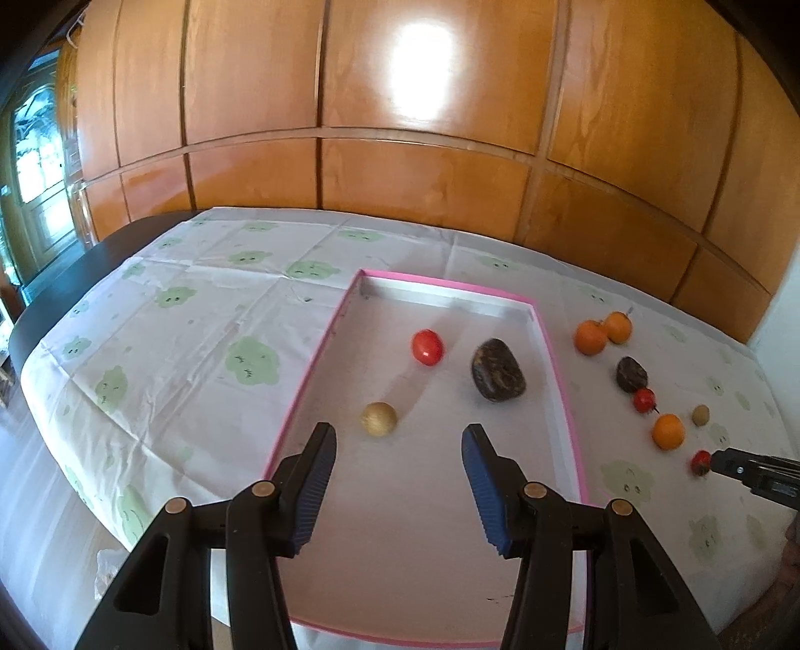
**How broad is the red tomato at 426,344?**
26 millimeters

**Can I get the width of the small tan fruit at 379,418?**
23 millimeters

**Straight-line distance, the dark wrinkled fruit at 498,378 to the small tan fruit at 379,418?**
91 millimeters

